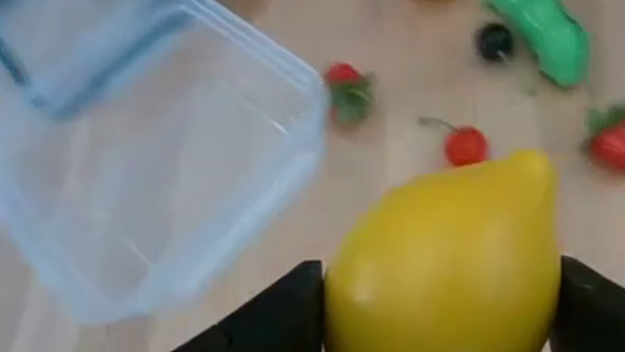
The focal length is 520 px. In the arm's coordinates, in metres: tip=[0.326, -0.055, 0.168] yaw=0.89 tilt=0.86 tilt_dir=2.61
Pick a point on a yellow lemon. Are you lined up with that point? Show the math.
Yellow lemon: at (441, 290)
Where the gripper would land if it went straight down: (433, 289)
Gap right in the picture ≈ 0.003 m
Gap up in the picture ≈ -0.009 m
Picture right, in the arm's axes = (cos(yaw), sin(yaw)) = (cos(0.89), sin(0.89)) = (0.629, 0.777)
Picture up, in the arm's axes = (-sin(yaw), cos(yaw)) = (-0.777, 0.629)
Move = gap right × picture right + gap up × picture up = 0.003 × (0.629, 0.777) + (-0.009) × (-0.777, 0.629) = (0.009, -0.003) m
New position = tip + move = (0.326, -0.055) + (0.009, -0.003) = (0.335, -0.058) m
Distance to move = √(0.009² + (-0.003)²) = 0.009 m
Lined up (within 0.02 m)? 0.009 < 0.02, so yes
